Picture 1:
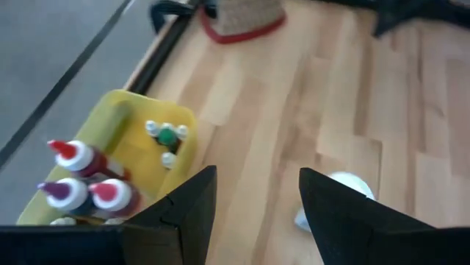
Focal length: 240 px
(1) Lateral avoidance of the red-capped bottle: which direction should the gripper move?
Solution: Right.
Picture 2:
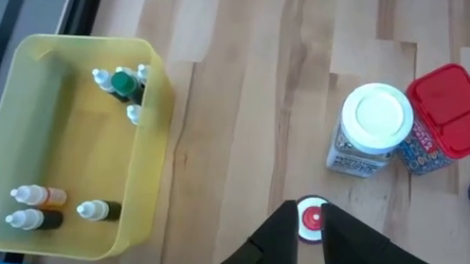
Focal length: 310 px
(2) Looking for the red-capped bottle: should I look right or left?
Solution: Right.
